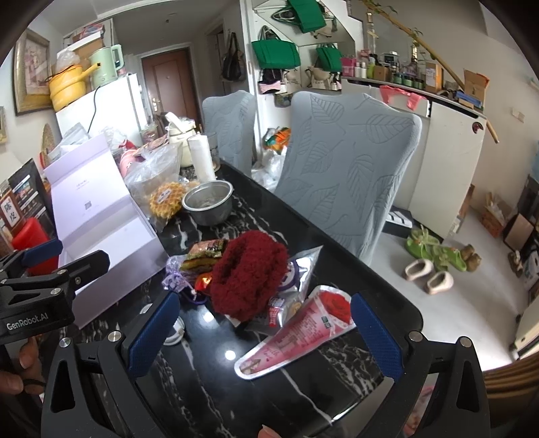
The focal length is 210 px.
the red scrunchie width, estimated (centimetres)	7
camera depth of the red scrunchie (centimetres)	19
